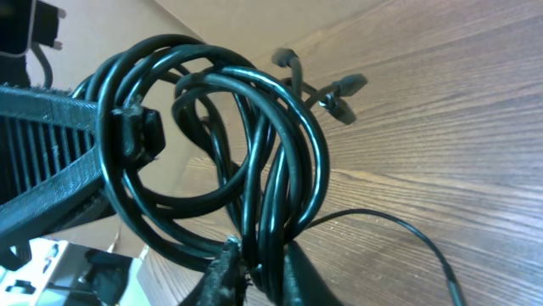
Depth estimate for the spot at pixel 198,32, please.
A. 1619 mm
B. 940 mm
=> B.
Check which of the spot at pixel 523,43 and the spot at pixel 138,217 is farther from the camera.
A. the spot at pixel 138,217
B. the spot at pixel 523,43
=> B.
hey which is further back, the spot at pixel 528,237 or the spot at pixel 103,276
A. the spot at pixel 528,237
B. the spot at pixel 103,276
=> B.
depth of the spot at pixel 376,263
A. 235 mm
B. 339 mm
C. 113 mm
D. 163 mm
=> B.
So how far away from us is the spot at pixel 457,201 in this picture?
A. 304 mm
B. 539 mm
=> A.
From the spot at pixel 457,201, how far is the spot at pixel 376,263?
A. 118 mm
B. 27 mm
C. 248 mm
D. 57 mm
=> A.
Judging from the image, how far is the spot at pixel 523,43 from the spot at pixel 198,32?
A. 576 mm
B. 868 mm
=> B.
